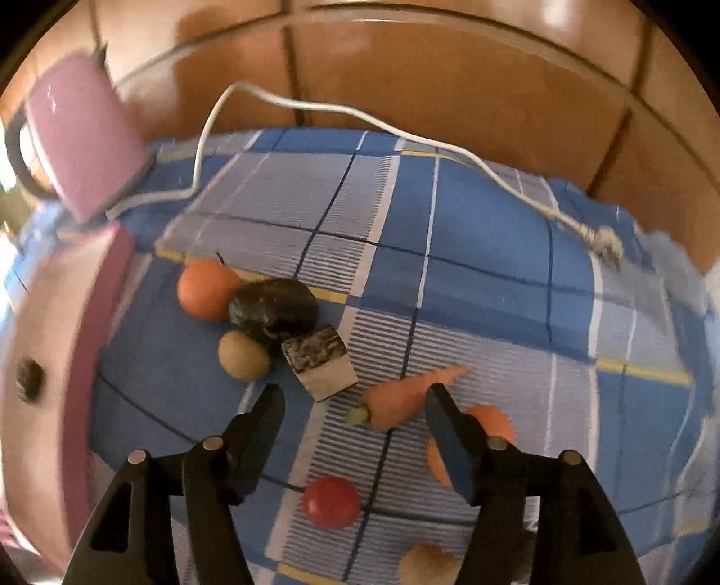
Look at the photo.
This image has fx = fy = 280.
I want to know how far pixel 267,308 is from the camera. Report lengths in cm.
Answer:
12.5 cm.
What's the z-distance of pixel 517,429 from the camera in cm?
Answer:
12.3 cm.
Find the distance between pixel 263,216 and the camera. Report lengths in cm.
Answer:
19.7 cm.
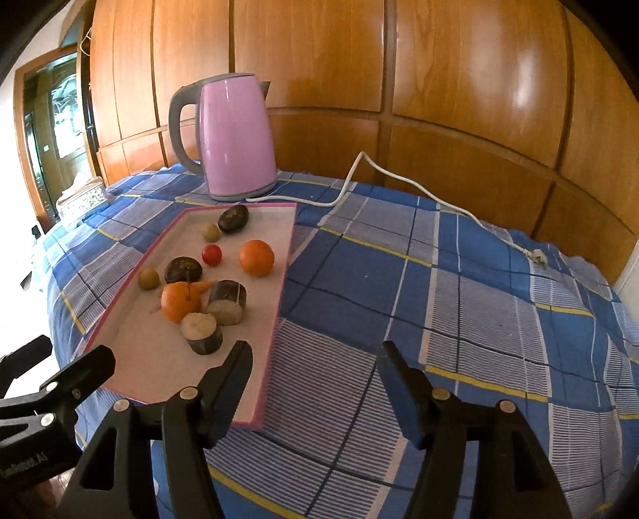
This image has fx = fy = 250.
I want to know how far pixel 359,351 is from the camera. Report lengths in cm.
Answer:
21.0 cm.
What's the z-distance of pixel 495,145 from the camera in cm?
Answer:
32.6 cm.
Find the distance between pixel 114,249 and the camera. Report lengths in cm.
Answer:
33.7 cm.
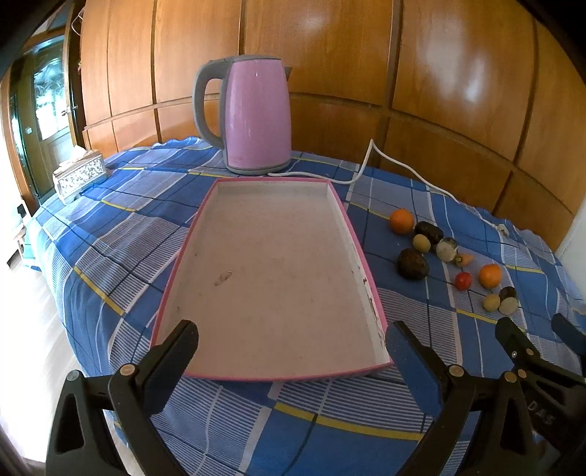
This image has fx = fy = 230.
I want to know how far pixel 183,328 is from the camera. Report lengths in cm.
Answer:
9.1 cm.
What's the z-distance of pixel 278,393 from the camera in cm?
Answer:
15.2 cm.
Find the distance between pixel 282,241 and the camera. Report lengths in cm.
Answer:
27.7 cm.
